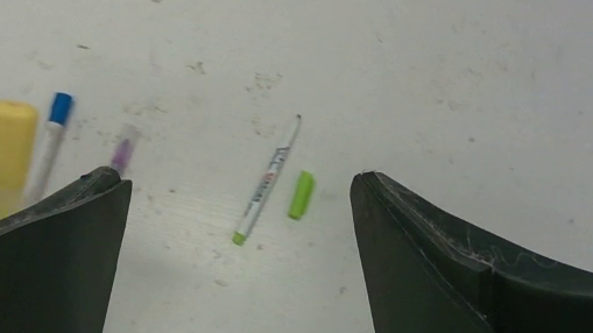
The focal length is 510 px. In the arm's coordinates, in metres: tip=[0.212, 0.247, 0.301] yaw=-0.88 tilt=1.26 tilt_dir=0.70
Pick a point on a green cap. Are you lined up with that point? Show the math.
Green cap: pixel (306, 182)
Spot straight below the gripper: (256, 272)
Error right in the image ≈ 0.046 m
Error up in the image ≈ 0.076 m
Image right, in the arm's axes = (cos(yaw), sin(yaw)) = (cos(-0.88), sin(-0.88)) = (0.637, -0.771)
Image up, in the arm's axes = (-sin(yaw), cos(yaw)) = (0.771, 0.637)
Move = error right · image right + error up · image up = 0.046 · (0.637, -0.771) + 0.076 · (0.771, 0.637) = (0.088, 0.013) m
New position = tip + move = (0.212, 0.247) + (0.088, 0.013) = (0.300, 0.260) m
Length of the move = √(0.088² + 0.013²) = 0.089 m
Lined up (within 0.02 m)? 0.089 ≥ 0.02, so no
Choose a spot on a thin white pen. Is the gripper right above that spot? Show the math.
Thin white pen: pixel (269, 178)
Spot straight below the gripper: (256, 272)
Error right in the image ≈ 0.013 m
Error up in the image ≈ 0.081 m
Image right, in the arm's axes = (cos(yaw), sin(yaw)) = (cos(-0.88), sin(-0.88)) = (0.637, -0.771)
Image up, in the arm's axes = (-sin(yaw), cos(yaw)) = (0.771, 0.637)
Move = error right · image right + error up · image up = 0.013 · (0.637, -0.771) + 0.081 · (0.771, 0.637) = (0.071, 0.042) m
New position = tip + move = (0.212, 0.247) + (0.071, 0.042) = (0.283, 0.289) m
Length of the move = √(0.071² + 0.042²) = 0.082 m
Lined up (within 0.02 m)? 0.082 ≥ 0.02, so no
